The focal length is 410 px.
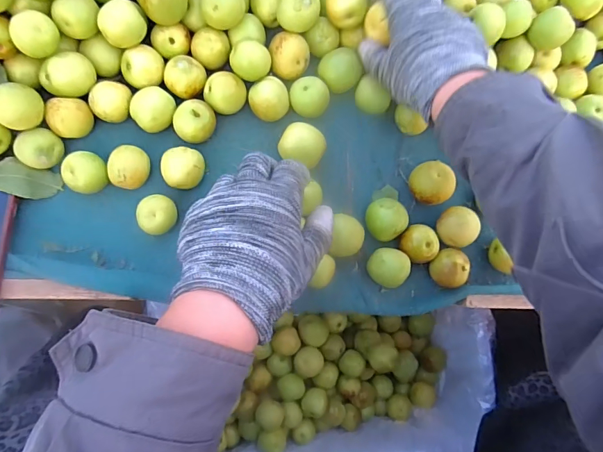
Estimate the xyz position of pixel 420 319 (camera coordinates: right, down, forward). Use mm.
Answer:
(188, 146, 648)

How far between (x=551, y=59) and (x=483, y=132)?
0.224 meters

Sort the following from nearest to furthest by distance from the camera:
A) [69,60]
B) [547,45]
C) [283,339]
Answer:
1. [69,60]
2. [547,45]
3. [283,339]

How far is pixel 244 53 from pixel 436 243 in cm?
24.1

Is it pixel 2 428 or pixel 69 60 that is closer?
pixel 2 428

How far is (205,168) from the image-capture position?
38.1 cm

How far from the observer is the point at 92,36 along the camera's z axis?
350mm

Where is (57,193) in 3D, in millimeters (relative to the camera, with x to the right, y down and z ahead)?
(-215, -29, 369)

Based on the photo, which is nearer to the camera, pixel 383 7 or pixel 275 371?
pixel 383 7

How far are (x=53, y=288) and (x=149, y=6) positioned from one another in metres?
0.244

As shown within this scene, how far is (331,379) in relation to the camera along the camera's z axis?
21.86 inches

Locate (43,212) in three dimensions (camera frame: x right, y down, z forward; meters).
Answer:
(-0.225, -0.012, 0.365)

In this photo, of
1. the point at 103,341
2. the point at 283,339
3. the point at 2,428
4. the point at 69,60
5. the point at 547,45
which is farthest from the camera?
the point at 283,339

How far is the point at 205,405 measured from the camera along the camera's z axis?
209 millimetres

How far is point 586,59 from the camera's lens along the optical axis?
418 mm

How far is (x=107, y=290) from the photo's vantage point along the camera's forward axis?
1.160ft

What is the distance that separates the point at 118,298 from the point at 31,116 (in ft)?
0.540

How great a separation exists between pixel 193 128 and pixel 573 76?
14.88 inches

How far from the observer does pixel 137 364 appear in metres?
0.209

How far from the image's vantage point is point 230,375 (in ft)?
0.713

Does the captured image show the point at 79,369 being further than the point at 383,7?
No

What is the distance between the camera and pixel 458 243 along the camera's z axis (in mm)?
388

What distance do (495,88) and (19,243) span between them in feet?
1.288
